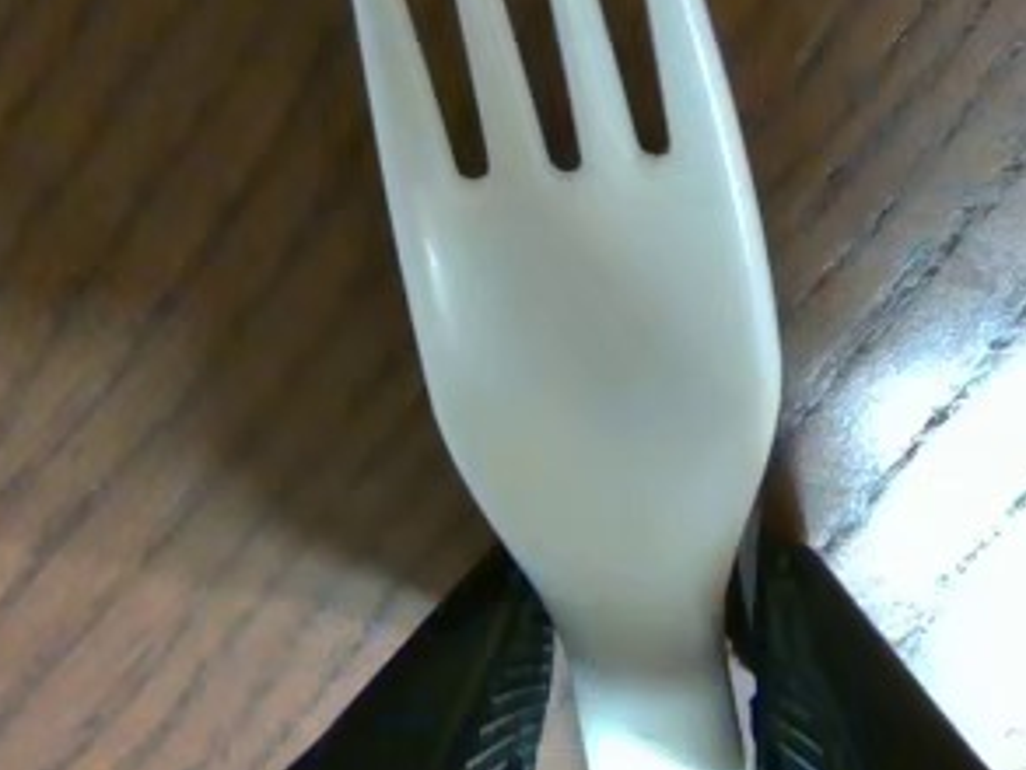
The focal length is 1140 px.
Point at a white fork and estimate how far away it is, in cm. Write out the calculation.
Location: (590, 274)
Edges: (426, 375), (772, 306)
Apparent span = √((772 - 426)² + (375 - 306)²) = 353 px
Real span ≈ 2.6 cm
Depth = focal length · real span / apparent span = 1140 · 2.6 / 353 = 8.4 cm
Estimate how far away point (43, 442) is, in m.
0.092
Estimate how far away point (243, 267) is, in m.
0.086
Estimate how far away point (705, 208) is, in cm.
7.9
